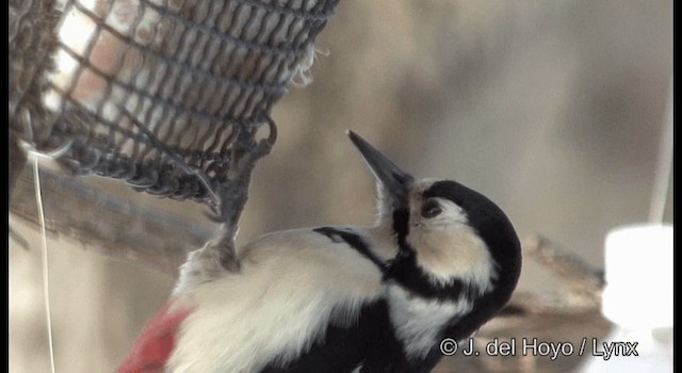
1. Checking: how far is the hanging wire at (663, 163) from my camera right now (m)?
0.350 metres
